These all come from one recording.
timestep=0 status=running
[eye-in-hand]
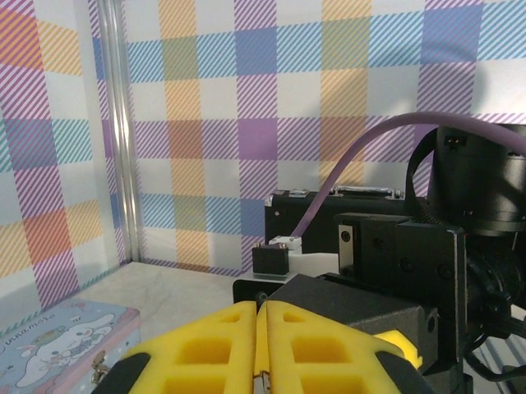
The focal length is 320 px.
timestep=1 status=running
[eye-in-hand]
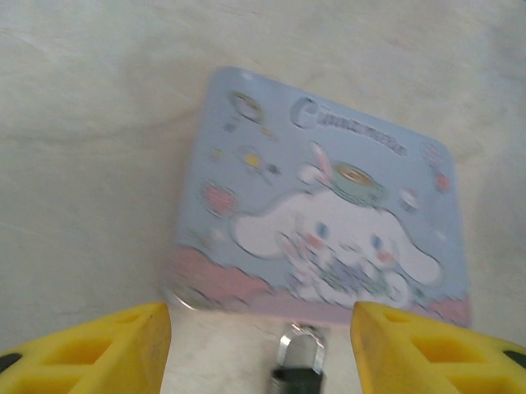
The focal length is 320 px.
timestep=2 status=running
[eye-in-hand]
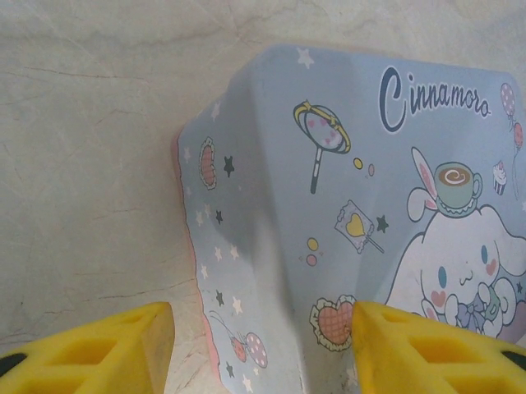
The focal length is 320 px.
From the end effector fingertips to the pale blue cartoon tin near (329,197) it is 4.0 centimetres.
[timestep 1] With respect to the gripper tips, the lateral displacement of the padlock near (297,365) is 2.6 centimetres right.
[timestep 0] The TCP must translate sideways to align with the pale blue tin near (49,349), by 24.0 centimetres left.
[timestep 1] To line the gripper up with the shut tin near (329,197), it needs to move 3.7 centimetres right.
